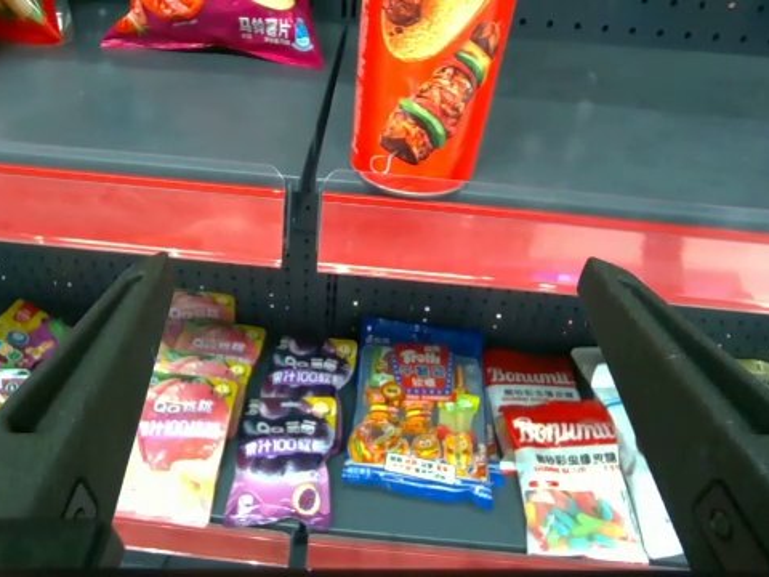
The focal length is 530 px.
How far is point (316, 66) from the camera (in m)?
0.390
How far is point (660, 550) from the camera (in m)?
0.538
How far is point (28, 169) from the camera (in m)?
0.263
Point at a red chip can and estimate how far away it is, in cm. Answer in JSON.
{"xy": [431, 40], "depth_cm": 20.8}
